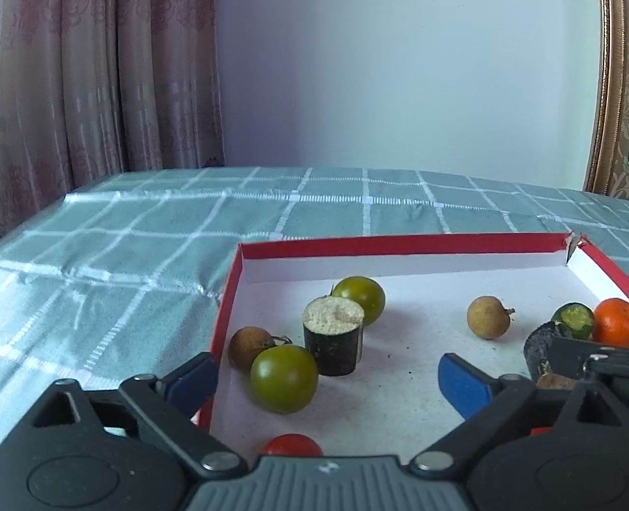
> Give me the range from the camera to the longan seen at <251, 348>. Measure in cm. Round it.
19 centimetres
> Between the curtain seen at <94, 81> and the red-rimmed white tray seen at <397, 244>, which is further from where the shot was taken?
the curtain
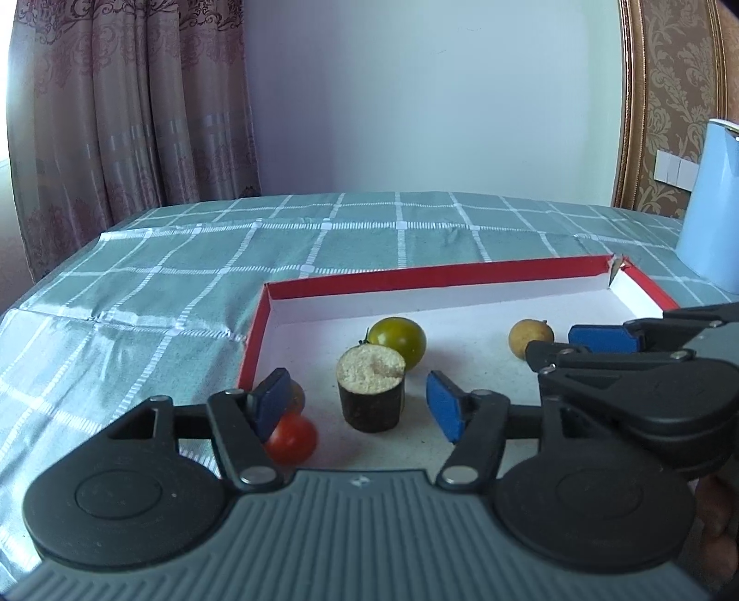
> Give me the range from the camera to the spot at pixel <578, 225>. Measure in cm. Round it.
43 centimetres
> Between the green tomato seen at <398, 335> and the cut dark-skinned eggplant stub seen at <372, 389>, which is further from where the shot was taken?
the green tomato
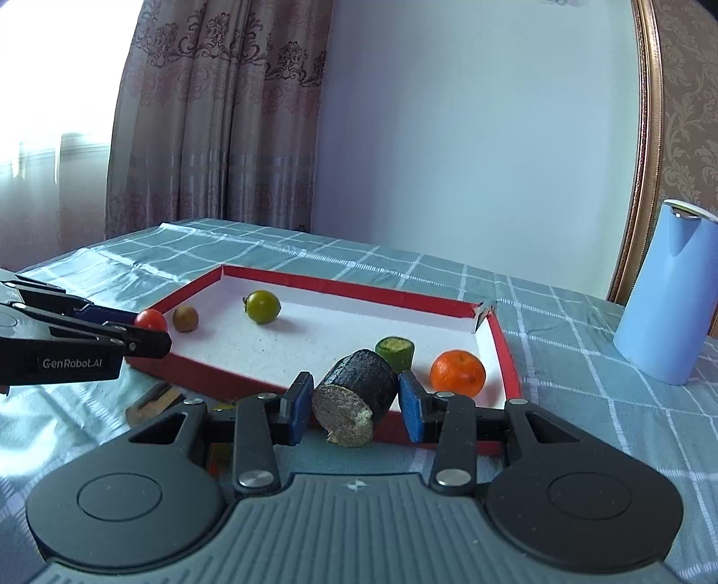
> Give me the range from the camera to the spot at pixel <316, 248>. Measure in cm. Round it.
63 centimetres
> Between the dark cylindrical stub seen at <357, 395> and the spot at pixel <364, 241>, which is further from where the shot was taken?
the spot at pixel <364, 241>
